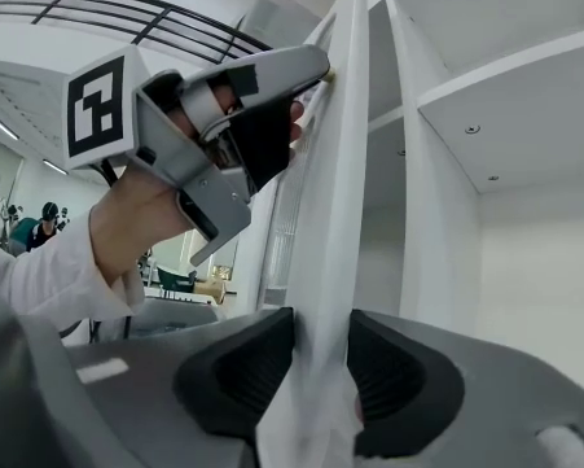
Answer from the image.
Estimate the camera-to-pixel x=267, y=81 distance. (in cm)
10.3
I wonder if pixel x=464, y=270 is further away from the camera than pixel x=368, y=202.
No
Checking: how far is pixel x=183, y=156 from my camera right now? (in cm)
10.1
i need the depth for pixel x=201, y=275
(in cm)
556.2
